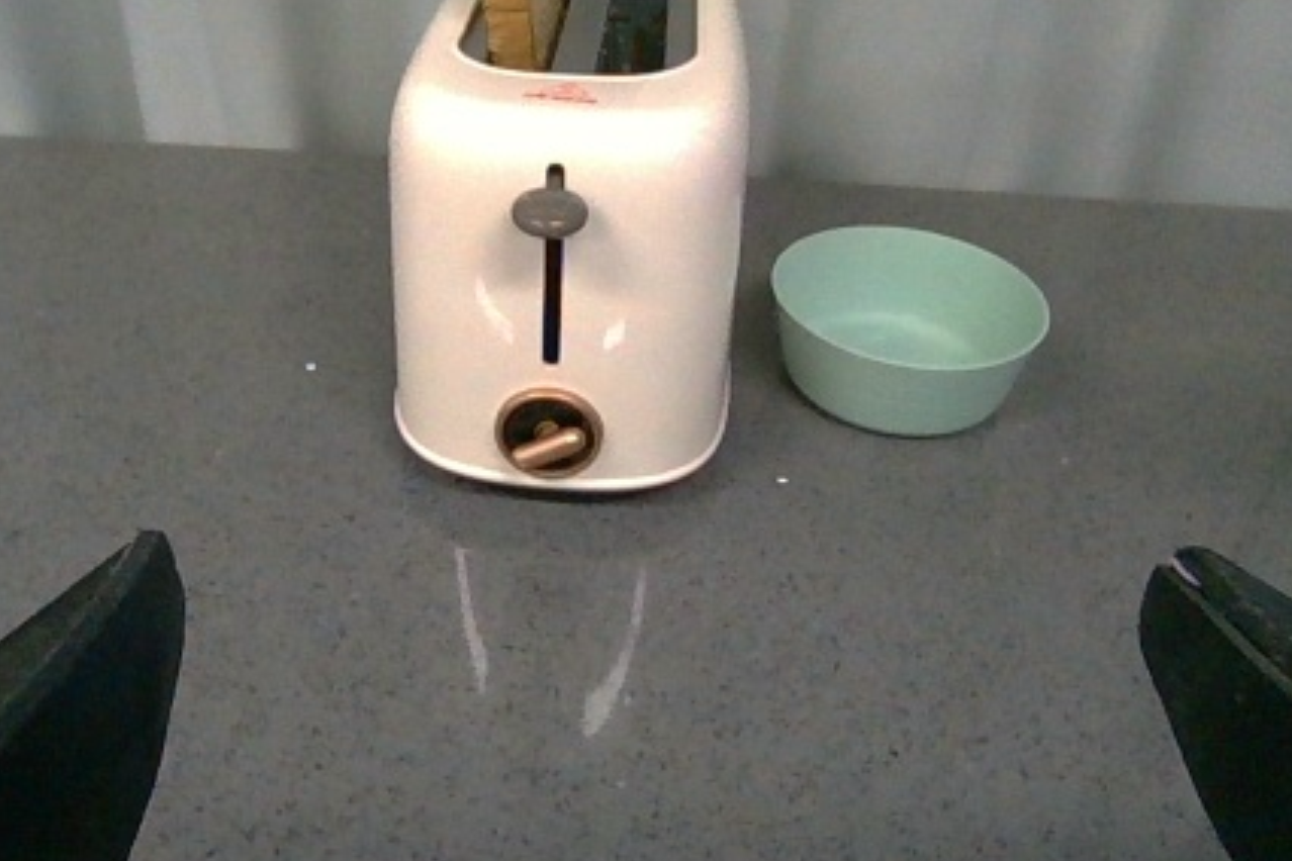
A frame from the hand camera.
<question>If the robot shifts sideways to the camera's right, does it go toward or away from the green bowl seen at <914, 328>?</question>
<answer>Toward</answer>
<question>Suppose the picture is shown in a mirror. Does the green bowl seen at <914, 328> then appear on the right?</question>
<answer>No</answer>
